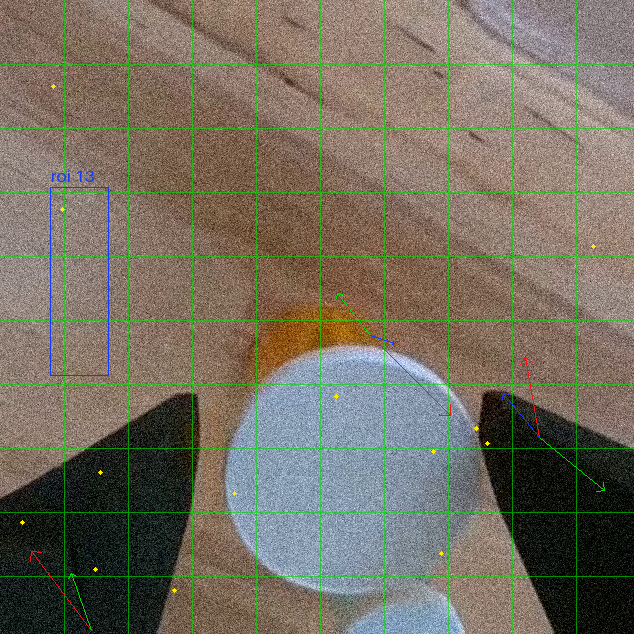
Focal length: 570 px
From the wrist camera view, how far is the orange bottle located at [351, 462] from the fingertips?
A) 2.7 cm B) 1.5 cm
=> B
